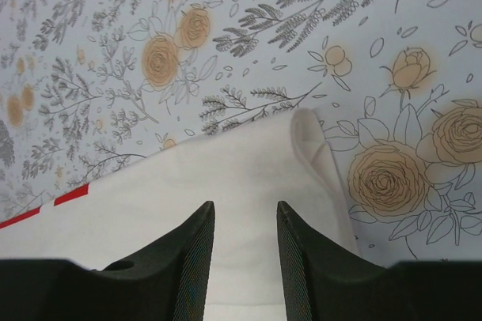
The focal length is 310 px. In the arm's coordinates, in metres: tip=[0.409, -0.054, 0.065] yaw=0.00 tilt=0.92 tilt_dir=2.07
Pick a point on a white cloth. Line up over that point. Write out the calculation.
White cloth: pixel (269, 160)
Where the gripper would land: (286, 193)
Error right in the image ≈ -0.009 m
Error up in the image ≈ 0.020 m
Image right, in the arm's axes = (cos(yaw), sin(yaw)) = (cos(0.00), sin(0.00)) = (1.000, 0.000)
Image up, in the arm's axes = (-sin(yaw), cos(yaw)) = (0.000, 1.000)
Move = error right × image right + error up × image up = -0.009 × (1.000, 0.000) + 0.020 × (0.000, 1.000) = (-0.009, 0.020) m
Goal = tip + move = (0.409, -0.054) + (-0.009, 0.020) = (0.400, -0.034) m
Distance to move = √((-0.009)² + 0.020²) = 0.022 m
Lined up before moving (within 0.02 m)? 0.022 ≥ 0.02, so no
